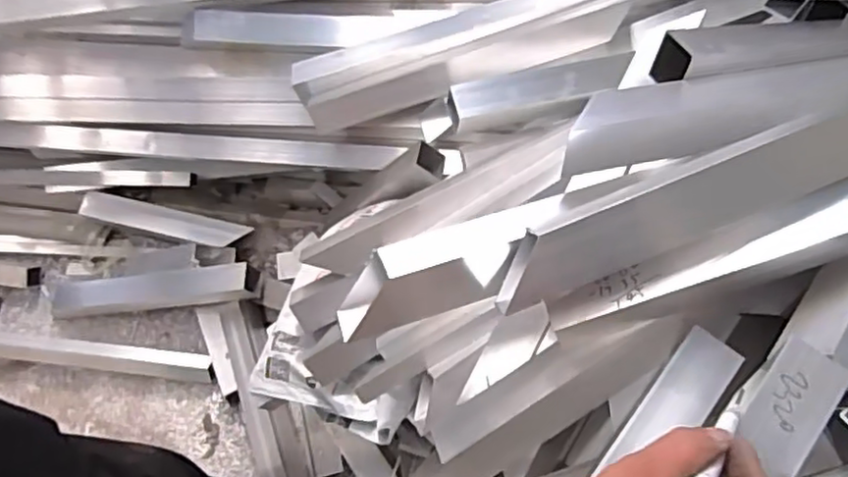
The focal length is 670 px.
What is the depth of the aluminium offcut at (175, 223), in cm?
126.1
